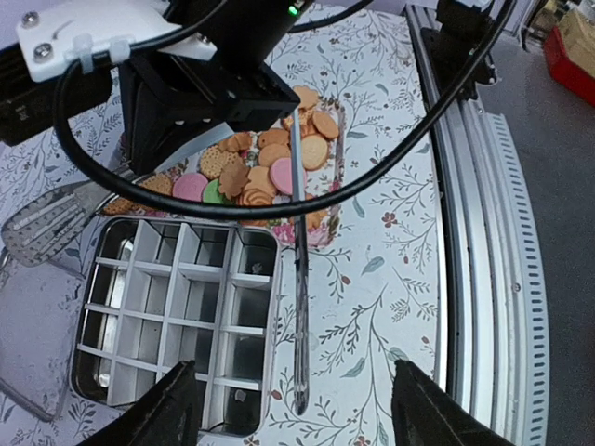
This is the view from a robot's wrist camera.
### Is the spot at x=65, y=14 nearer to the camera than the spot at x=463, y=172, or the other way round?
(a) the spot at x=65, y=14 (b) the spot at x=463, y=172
a

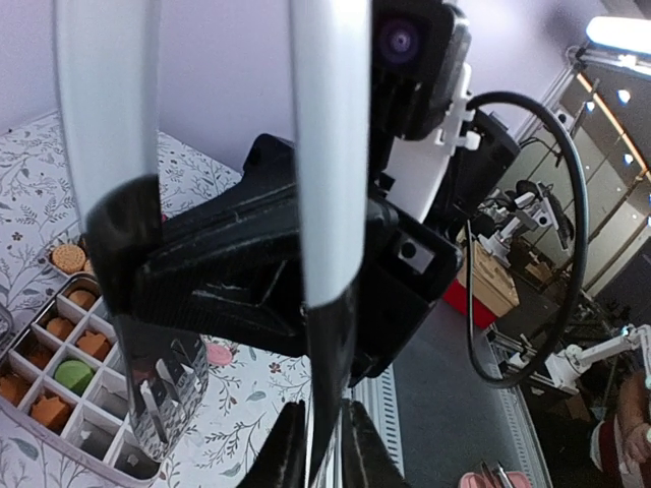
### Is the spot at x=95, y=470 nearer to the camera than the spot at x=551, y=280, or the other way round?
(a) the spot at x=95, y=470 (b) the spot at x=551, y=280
a

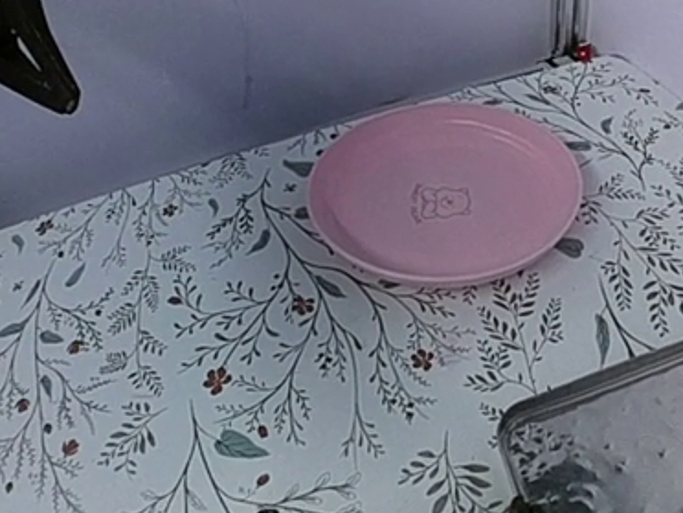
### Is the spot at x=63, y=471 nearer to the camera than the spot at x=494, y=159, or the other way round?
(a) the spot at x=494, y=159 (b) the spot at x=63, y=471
b

